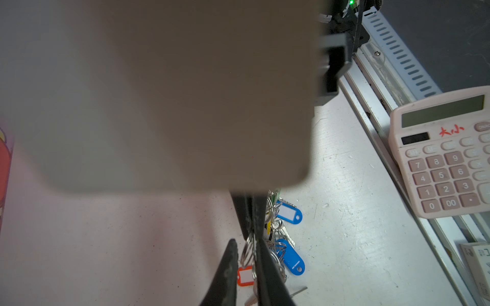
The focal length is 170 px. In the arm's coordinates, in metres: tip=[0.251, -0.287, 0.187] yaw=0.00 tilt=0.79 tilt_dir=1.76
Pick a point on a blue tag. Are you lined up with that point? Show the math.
Blue tag: at (290, 258)
Going straight down, the gripper lands at: (266, 223)
Error right in the picture ≈ 0.032 m
Error up in the picture ≈ -0.043 m
Picture right, in the arm's axes = (cos(yaw), sin(yaw)) = (cos(0.00), sin(0.00)) = (1.000, 0.000)
Picture up, in the arm's axes = (-sin(yaw), cos(yaw)) = (0.000, 1.000)
Move = error right · picture right + error up · picture up = 0.032 · (1.000, 0.000) + (-0.043) · (0.000, 1.000) = (0.032, -0.043) m
Goal = tip + move = (0.251, -0.287) + (0.032, -0.043) = (0.283, -0.330) m
Distance to move = √(0.032² + (-0.043)²) = 0.054 m
Lined up (within 0.02 m)? 0.054 ≥ 0.02, so no
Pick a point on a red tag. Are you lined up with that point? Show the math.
Red tag: at (245, 277)
Going straight down, the gripper lands at: (266, 223)
Error right in the picture ≈ -0.033 m
Error up in the picture ≈ -0.068 m
Picture right, in the arm's axes = (cos(yaw), sin(yaw)) = (cos(0.00), sin(0.00)) = (1.000, 0.000)
Picture up, in the arm's axes = (-sin(yaw), cos(yaw)) = (0.000, 1.000)
Move = error right · picture right + error up · picture up = -0.033 · (1.000, 0.000) + (-0.068) · (0.000, 1.000) = (-0.033, -0.068) m
Goal = tip + move = (0.251, -0.287) + (-0.033, -0.068) = (0.218, -0.355) m
Distance to move = √((-0.033)² + (-0.068)²) = 0.076 m
Lined up (within 0.02 m)? 0.076 ≥ 0.02, so no
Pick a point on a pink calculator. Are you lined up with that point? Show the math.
Pink calculator: at (445, 156)
Going straight down, the gripper lands at: (266, 223)
Error right in the picture ≈ 0.239 m
Error up in the picture ≈ 0.080 m
Picture right, in the arm's axes = (cos(yaw), sin(yaw)) = (cos(0.00), sin(0.00)) = (1.000, 0.000)
Picture up, in the arm's axes = (-sin(yaw), cos(yaw)) = (0.000, 1.000)
Move = error right · picture right + error up · picture up = 0.239 · (1.000, 0.000) + 0.080 · (0.000, 1.000) = (0.239, 0.080) m
Goal = tip + move = (0.251, -0.287) + (0.239, 0.080) = (0.490, -0.207) m
Distance to move = √(0.239² + 0.080²) = 0.252 m
Lined up (within 0.02 m)? 0.252 ≥ 0.02, so no
